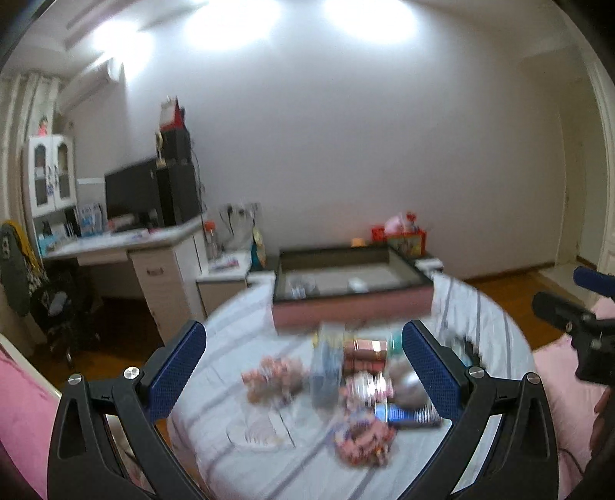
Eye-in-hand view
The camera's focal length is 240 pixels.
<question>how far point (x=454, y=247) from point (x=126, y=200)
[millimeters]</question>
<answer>Close to 2498 mm.</answer>
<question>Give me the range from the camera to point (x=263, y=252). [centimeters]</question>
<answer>Estimated at 149.1 cm.</answer>
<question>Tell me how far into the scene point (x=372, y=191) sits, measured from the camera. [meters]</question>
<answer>Around 1.494 m.</answer>
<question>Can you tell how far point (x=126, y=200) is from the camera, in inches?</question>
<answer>Around 51.1 in.</answer>
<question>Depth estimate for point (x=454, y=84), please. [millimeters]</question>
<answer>Roughly 1205 mm from the viewpoint.</answer>
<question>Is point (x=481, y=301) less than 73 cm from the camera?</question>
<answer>Yes</answer>
